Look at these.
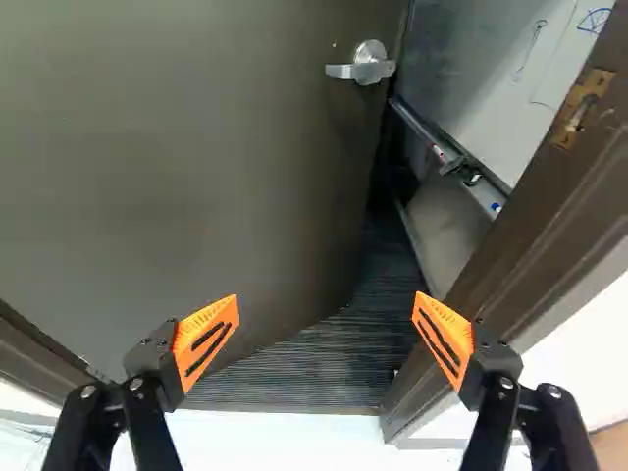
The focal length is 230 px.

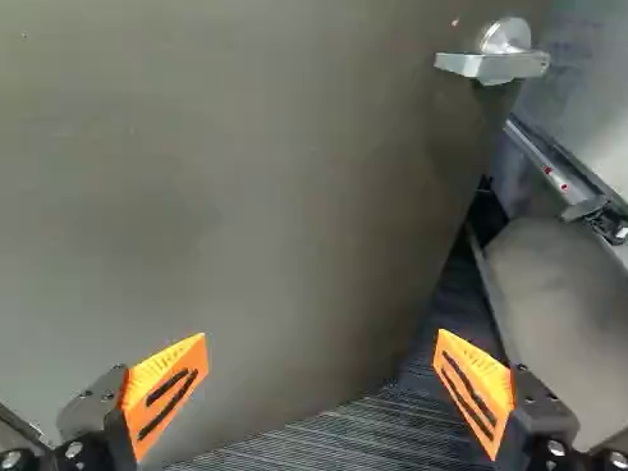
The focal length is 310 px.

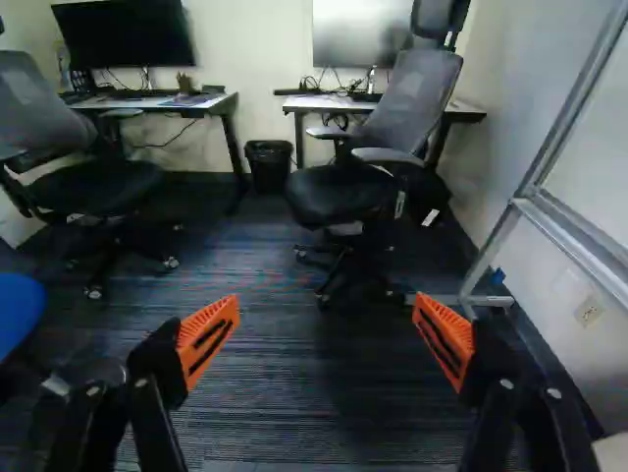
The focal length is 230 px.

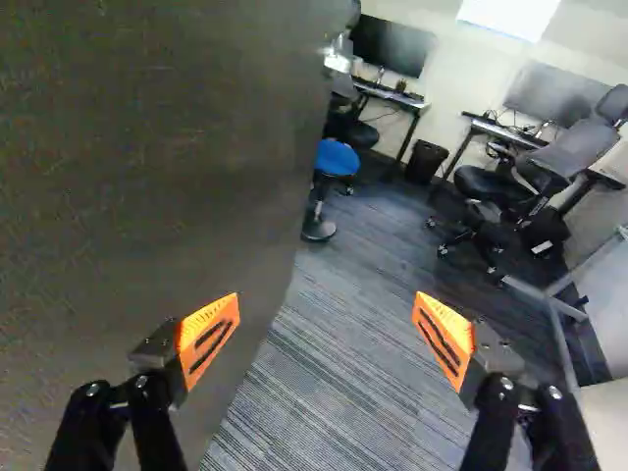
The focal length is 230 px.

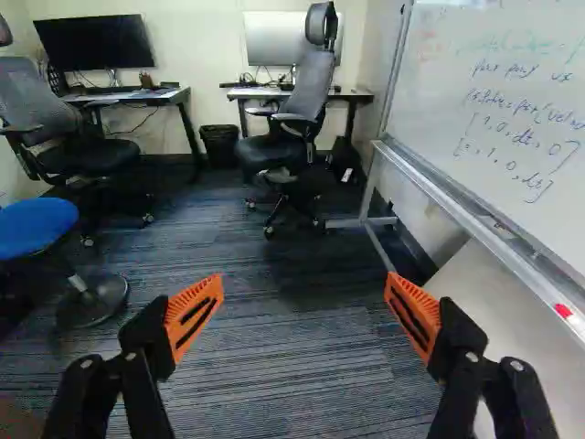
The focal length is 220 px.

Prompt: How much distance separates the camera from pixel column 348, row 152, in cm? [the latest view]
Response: about 218.9 centimetres

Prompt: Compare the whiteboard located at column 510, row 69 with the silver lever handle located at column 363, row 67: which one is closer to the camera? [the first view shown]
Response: the silver lever handle

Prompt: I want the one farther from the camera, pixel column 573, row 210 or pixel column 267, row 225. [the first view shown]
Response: pixel column 267, row 225

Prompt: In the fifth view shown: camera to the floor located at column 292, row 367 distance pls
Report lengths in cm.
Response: about 92.6 centimetres

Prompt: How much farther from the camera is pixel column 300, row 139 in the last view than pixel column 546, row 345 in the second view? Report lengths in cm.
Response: 50.4 centimetres

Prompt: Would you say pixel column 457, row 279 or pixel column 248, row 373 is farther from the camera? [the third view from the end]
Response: pixel column 457, row 279

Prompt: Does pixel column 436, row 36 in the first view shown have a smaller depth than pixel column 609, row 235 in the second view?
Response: no

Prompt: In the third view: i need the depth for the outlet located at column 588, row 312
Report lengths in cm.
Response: about 81.8 centimetres

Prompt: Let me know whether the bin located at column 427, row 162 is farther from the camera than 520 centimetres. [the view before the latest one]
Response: no

